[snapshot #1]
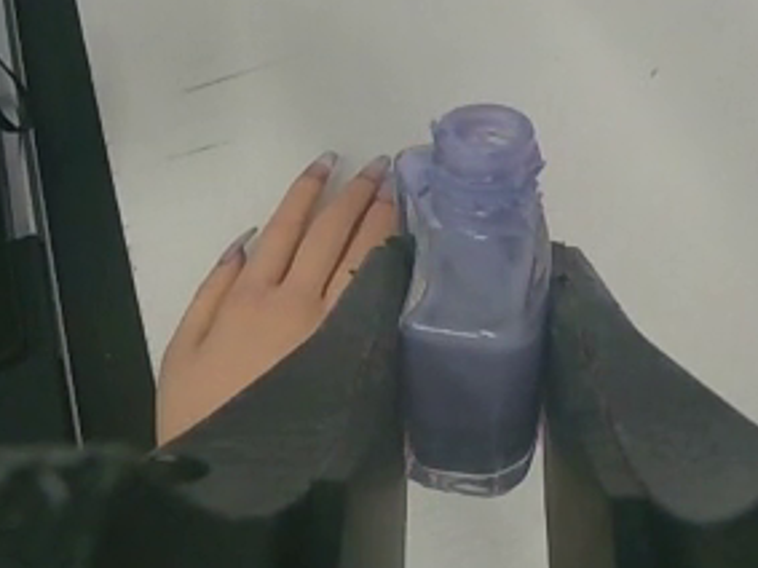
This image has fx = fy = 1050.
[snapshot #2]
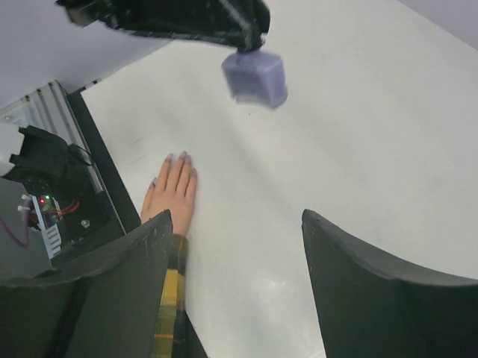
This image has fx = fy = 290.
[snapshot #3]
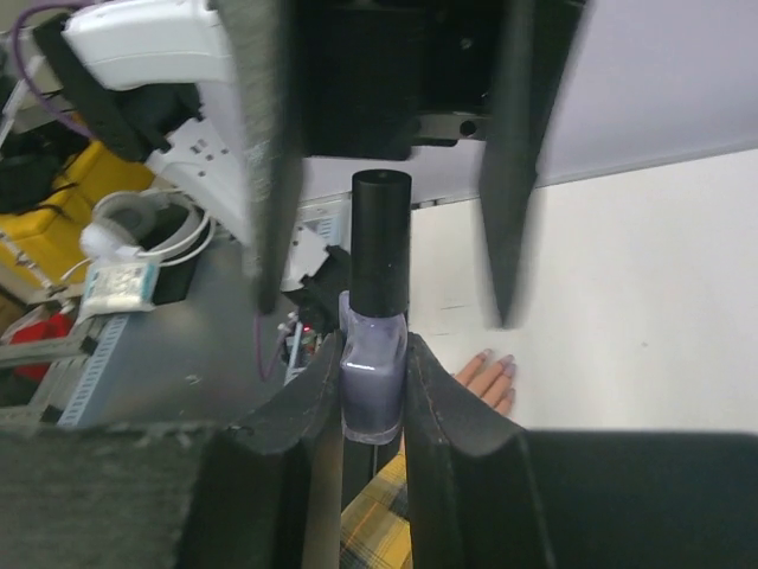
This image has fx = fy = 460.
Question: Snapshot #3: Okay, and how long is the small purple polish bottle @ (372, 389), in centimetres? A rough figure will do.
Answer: 7 centimeters

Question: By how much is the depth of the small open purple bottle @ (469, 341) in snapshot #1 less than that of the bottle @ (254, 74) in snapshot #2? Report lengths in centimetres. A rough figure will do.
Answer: 6 centimeters

